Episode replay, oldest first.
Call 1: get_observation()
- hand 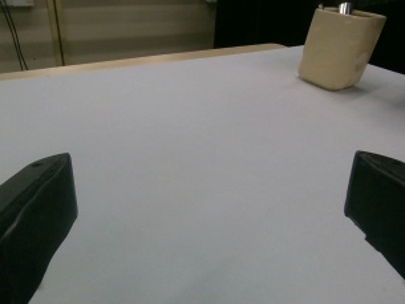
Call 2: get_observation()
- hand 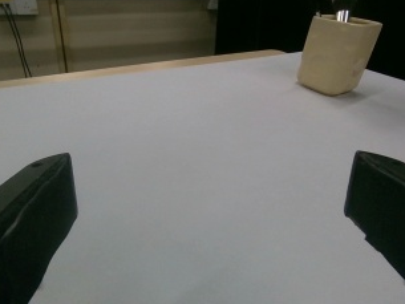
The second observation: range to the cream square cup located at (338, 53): 42 centimetres.
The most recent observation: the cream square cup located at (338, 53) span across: 10 centimetres.
